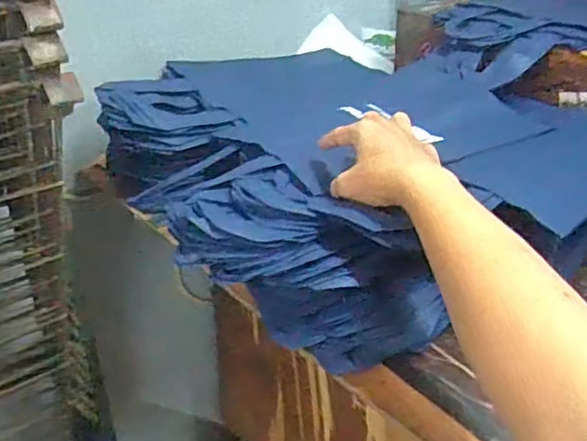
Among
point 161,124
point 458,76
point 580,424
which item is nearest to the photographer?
point 580,424

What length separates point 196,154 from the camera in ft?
2.486

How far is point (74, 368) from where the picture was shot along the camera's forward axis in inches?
32.41

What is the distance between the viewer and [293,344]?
0.550 m

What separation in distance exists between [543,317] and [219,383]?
0.959 m

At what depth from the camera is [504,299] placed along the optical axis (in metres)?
0.369

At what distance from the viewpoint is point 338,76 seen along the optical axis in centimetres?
106.1

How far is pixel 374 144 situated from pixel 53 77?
9.89 inches

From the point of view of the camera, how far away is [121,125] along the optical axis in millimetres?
742

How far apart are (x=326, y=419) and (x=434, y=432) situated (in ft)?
1.875

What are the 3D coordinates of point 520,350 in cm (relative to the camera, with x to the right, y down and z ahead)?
(12.4, 7.0, 34.3)

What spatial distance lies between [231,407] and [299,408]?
0.688 ft

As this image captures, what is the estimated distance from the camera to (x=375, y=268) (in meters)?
0.515

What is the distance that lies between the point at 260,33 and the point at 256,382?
24.37 inches

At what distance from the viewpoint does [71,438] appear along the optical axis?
0.893 m

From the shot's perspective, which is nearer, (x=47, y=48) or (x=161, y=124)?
(x=47, y=48)

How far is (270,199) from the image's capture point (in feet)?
1.834

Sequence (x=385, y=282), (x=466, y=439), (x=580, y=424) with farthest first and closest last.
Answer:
(x=385, y=282) → (x=466, y=439) → (x=580, y=424)

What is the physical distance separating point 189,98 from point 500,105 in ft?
1.376

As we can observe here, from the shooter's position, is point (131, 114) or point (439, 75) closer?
point (131, 114)

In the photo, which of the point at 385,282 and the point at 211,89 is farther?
the point at 211,89

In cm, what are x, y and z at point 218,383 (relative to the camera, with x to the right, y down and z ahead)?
(-14.4, 31.2, 123.1)

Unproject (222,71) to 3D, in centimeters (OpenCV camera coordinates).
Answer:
(-12.0, -25.4, 104.4)
